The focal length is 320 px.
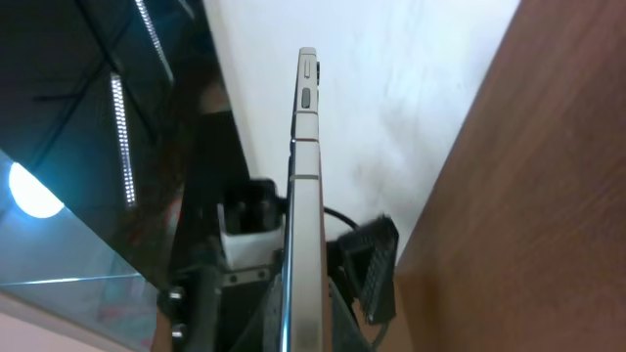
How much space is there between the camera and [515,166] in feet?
1.405

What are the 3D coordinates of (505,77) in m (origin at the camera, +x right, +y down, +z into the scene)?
(0.272, -0.136, 0.440)

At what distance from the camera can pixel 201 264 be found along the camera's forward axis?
7.24 inches

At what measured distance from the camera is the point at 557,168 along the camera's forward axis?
35.8 cm

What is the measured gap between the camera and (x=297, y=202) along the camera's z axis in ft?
0.274

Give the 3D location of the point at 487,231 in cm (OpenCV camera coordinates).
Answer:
(28.2, 9.0, 50.2)

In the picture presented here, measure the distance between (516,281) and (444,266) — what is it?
0.240m

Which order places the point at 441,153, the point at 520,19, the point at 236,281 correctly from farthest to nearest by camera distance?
the point at 441,153 > the point at 520,19 > the point at 236,281

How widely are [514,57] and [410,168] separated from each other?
0.277 m

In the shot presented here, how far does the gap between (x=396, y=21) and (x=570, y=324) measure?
409mm

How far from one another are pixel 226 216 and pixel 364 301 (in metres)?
0.121

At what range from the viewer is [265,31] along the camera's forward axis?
41.5cm

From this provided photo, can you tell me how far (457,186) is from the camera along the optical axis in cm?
60.0

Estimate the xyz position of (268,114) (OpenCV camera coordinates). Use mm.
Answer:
(-69, -99, 523)

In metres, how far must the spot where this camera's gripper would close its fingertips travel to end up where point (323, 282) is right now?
0.029

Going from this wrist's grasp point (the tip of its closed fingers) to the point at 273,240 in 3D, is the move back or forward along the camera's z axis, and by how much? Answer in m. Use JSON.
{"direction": "forward", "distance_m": 0.156}

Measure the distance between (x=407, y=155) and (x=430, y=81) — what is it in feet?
0.556

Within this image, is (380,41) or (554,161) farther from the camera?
(380,41)

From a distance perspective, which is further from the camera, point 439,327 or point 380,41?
point 439,327

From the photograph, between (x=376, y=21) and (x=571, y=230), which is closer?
(x=571, y=230)

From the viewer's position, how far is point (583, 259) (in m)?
0.329

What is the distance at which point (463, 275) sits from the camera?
589mm

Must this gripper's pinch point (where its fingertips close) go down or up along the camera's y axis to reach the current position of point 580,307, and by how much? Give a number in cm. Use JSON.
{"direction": "down", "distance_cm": 10.6}

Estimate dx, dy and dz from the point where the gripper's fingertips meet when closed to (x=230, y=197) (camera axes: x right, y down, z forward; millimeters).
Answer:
(-63, -17, 156)

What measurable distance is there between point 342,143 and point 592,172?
35.0 centimetres

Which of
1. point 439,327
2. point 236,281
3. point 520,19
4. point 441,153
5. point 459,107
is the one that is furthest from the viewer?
point 439,327

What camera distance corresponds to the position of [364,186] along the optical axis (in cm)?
68.6
